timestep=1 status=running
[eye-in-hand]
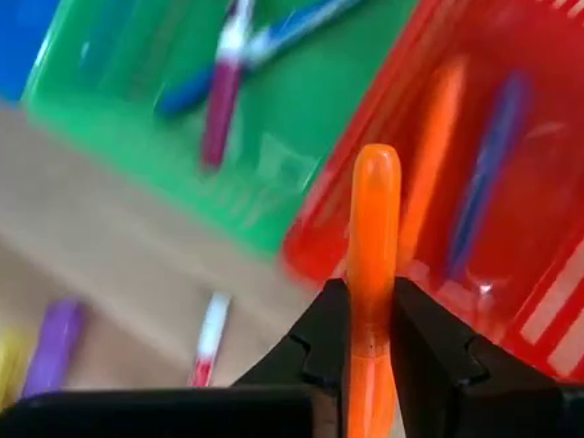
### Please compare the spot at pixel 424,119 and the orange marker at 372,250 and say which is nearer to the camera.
orange marker at 372,250

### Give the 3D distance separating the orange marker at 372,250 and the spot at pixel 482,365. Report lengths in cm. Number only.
3.4

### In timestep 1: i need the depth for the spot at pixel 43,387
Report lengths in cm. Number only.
23.0

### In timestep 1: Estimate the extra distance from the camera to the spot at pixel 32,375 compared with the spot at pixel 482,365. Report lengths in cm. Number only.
16.9

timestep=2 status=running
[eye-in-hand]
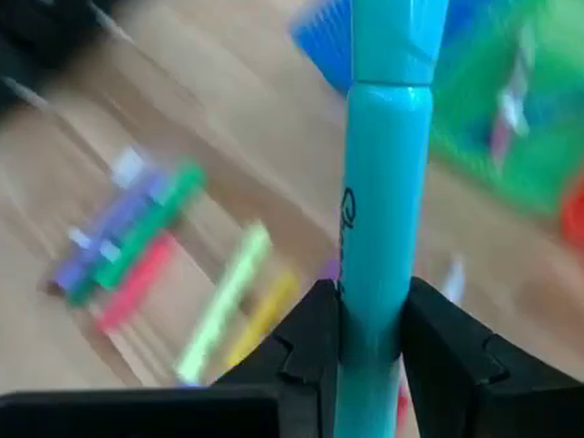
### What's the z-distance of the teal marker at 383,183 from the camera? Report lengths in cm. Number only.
8.1

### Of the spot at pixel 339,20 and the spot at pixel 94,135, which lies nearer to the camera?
spot at pixel 339,20

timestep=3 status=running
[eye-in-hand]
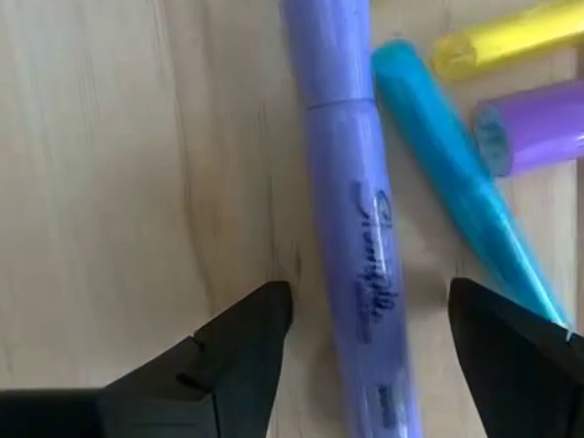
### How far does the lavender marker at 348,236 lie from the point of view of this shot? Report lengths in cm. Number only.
8.6

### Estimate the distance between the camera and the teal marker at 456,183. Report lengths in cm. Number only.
9.0

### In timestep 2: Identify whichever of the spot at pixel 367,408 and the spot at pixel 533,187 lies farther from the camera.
spot at pixel 533,187

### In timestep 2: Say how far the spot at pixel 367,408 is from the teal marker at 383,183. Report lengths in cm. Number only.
5.1

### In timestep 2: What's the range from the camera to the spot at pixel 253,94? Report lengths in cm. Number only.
39.1

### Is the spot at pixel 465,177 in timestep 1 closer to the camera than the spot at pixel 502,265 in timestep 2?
Yes.

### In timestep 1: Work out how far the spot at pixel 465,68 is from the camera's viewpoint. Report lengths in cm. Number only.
17.7

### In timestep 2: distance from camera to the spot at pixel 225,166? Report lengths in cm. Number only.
37.4

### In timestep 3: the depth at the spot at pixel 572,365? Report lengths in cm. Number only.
5.9

